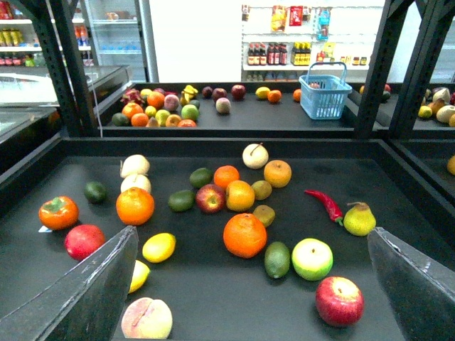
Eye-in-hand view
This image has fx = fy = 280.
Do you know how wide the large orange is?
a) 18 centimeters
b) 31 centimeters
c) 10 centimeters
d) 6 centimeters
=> c)
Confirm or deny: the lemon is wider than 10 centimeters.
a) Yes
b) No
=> b)
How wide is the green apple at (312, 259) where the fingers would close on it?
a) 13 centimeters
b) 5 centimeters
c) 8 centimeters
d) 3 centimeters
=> c)
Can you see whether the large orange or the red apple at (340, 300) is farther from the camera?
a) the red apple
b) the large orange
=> b)
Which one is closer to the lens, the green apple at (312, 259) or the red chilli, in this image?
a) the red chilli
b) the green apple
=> b)
